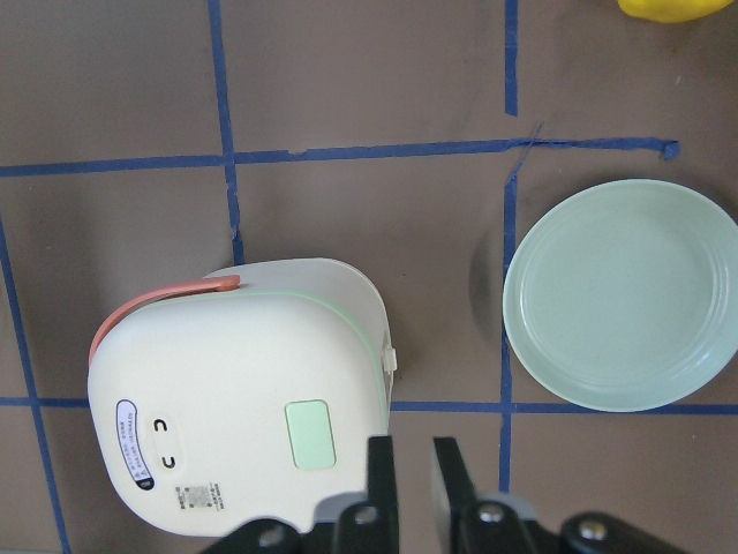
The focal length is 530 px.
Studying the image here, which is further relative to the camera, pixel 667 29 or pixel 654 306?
pixel 654 306

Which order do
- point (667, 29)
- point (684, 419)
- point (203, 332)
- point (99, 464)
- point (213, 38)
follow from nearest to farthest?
point (203, 332) → point (667, 29) → point (213, 38) → point (684, 419) → point (99, 464)

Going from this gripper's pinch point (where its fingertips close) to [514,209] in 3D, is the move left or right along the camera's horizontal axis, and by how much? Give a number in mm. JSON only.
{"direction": "right", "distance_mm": 108}

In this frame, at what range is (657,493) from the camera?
500mm

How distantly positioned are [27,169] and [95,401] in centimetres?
28.6

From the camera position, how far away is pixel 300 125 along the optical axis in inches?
18.04

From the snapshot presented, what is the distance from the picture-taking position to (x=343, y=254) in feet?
1.580

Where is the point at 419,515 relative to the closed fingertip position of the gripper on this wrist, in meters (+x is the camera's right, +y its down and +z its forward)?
(0.033, 0.183, 0.376)

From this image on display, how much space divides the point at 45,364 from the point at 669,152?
62.0 cm

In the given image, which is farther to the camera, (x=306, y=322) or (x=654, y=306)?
(x=654, y=306)

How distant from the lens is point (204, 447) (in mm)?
326

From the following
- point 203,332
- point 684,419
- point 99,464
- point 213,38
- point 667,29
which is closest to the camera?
point 203,332

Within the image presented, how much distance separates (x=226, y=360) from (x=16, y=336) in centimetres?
36.4

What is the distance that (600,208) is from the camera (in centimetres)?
43.2

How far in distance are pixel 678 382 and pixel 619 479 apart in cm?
11.4

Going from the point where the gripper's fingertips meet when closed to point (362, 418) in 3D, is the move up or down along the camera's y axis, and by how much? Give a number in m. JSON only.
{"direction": "down", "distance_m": 0.027}

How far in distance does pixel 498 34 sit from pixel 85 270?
433mm

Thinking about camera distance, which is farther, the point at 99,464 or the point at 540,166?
the point at 99,464

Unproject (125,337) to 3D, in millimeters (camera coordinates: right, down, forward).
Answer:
(-153, 39, 324)

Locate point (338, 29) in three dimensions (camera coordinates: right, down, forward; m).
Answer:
(-0.031, -0.199, 0.435)

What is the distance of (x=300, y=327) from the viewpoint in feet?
1.028

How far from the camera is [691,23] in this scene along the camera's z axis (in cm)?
40.5

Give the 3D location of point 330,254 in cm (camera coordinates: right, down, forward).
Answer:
(-4.1, -1.7, 48.3)

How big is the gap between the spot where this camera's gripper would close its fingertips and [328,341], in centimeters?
16.1

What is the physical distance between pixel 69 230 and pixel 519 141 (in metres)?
0.422

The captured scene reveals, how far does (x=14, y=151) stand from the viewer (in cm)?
49.4

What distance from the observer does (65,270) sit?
51.9cm
